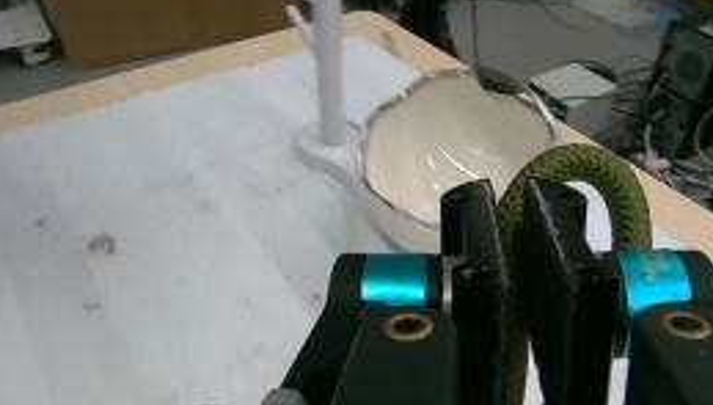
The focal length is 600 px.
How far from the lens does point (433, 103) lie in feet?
1.353

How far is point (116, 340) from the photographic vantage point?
0.374 metres

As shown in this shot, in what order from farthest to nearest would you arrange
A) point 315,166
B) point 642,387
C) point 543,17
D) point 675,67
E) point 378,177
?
point 543,17, point 675,67, point 315,166, point 378,177, point 642,387

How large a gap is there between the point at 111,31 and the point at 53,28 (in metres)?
0.165

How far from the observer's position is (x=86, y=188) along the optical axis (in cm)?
48.4

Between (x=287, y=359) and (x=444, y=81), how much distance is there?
0.677 feet

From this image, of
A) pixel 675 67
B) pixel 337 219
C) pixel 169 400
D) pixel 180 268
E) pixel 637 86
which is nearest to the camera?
pixel 169 400

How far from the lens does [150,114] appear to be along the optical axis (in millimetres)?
564

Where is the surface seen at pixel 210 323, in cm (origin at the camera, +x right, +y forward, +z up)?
(-8.7, 38.0, -7.4)

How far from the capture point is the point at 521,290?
0.092 meters

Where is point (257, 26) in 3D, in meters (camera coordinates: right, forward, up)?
(-0.330, 2.134, 0.606)

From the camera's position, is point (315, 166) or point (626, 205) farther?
point (315, 166)

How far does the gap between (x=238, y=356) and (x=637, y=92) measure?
1633mm

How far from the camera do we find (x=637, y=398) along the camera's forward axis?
0.220 ft

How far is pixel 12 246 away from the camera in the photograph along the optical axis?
438 mm

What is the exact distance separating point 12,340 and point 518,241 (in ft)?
1.207

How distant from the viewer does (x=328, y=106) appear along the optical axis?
481 mm

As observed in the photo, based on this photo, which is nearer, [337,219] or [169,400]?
[169,400]

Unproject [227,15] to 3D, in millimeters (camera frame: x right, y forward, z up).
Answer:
(-416, 2060, 618)

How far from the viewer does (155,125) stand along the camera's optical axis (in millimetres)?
549

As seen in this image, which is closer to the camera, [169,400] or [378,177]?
[169,400]

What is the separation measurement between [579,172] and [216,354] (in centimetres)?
30.8

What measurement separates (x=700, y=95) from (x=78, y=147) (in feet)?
4.842
